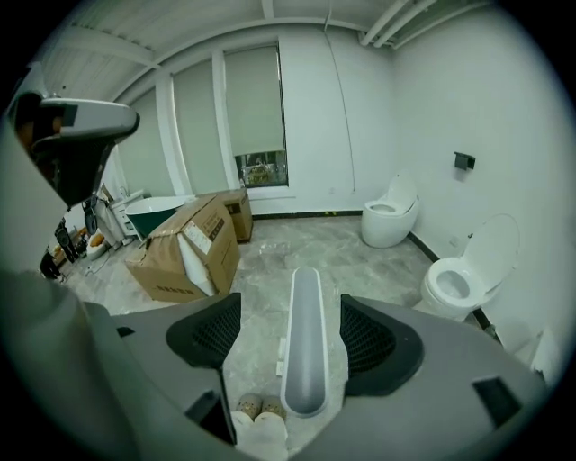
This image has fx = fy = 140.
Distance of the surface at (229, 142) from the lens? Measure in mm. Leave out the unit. 1546
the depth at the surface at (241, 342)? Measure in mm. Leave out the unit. 663
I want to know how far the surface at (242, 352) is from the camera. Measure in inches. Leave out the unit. 24.1
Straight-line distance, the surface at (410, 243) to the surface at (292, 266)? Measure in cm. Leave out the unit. 147.9
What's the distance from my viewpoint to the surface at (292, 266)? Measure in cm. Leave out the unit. 119.5
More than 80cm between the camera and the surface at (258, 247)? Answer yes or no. Yes.
